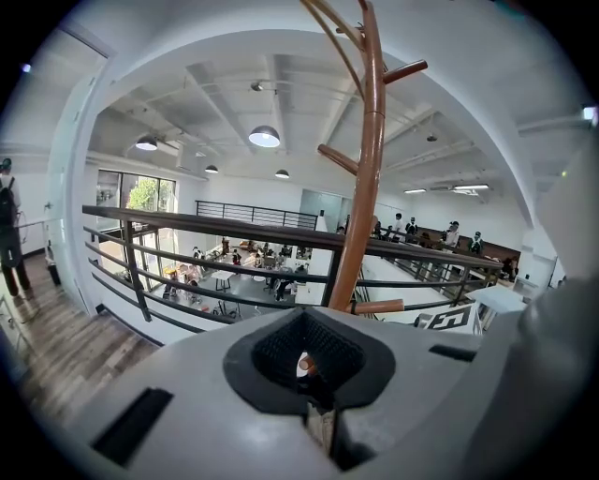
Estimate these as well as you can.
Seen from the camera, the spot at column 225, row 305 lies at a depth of 4.08 m.
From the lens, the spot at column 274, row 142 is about 2.08 m away.
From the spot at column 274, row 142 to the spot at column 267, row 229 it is 2.17 m.
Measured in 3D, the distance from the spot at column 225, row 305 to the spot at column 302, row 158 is 6.24 m.
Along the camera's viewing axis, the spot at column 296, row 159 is 5.46 m out.
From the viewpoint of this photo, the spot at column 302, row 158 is 5.46 m away.
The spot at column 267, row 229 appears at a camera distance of 0.60 m.
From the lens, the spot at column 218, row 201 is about 5.70 m away.
